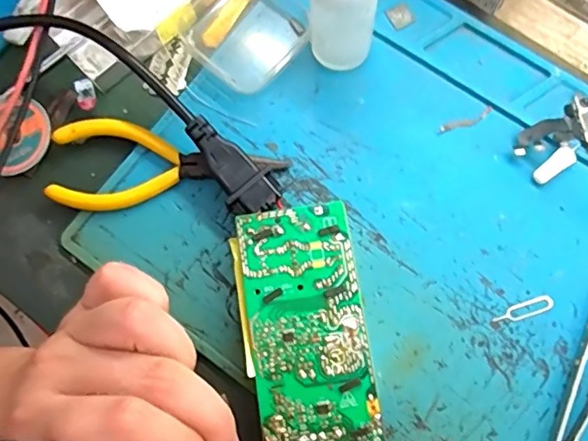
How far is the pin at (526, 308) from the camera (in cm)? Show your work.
Edge pixels: (492, 321), (553, 300)
True size: about 3.4 cm
Apparent size = sqrt((553 - 492)^2 + (321 - 300)^2) = 65 px
Focal length: about 550 px
Depth = focal length * true size / apparent size = 550 * 3.4 / 65 = 28.8 cm
